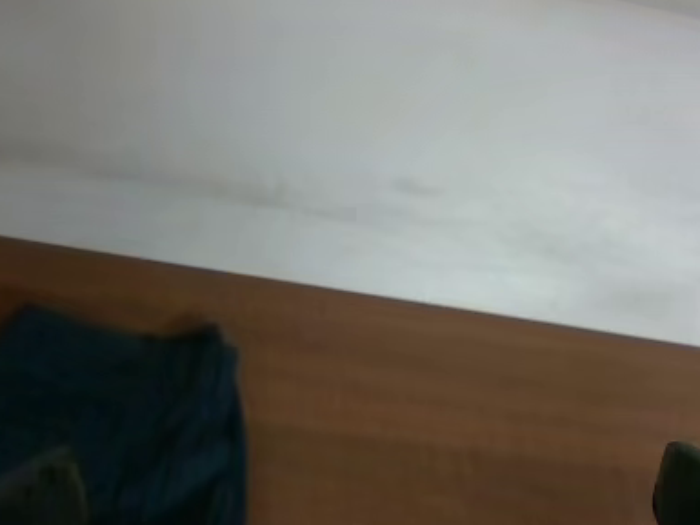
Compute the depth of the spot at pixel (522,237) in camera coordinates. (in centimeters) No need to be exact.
approximately 53 centimeters

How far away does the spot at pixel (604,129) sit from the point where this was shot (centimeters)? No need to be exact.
approximately 42 centimeters

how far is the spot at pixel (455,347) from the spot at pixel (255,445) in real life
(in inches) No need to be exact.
approximately 9 inches

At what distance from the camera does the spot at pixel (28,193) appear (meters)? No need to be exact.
approximately 0.54 meters

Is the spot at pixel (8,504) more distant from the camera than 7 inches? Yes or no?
no

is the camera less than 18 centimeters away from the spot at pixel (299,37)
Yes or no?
no

